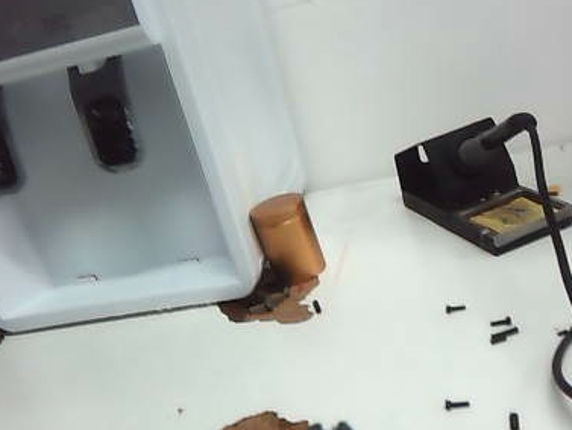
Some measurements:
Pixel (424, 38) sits 70.2 cm from the camera.
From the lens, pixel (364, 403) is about 39.9 cm away.
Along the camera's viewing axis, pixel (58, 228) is 62.7 cm out.
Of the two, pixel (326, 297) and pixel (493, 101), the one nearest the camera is pixel (326, 297).
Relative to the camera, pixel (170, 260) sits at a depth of 62.4 cm.
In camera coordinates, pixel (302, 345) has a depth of 47.9 cm.
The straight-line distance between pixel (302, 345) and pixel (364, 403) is 8.9 cm.
